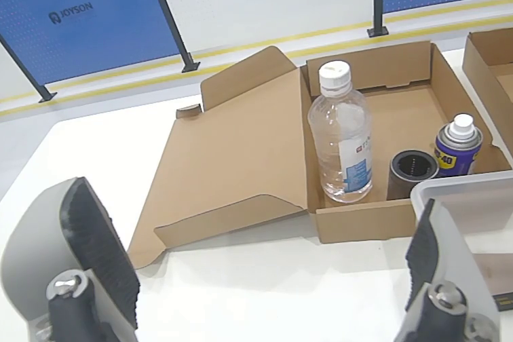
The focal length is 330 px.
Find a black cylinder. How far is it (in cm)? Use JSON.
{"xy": [408, 174], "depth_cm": 37.3}
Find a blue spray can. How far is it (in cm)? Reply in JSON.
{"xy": [458, 146], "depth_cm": 33.1}
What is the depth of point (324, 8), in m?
2.330
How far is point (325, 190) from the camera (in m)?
0.433
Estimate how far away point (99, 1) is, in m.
2.387
